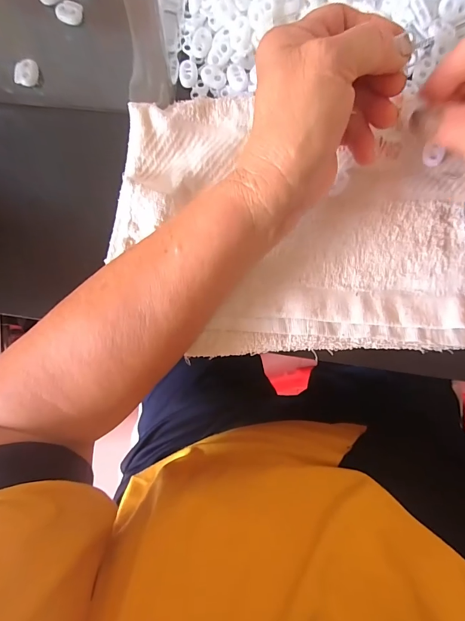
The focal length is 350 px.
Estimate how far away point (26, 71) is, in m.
0.28
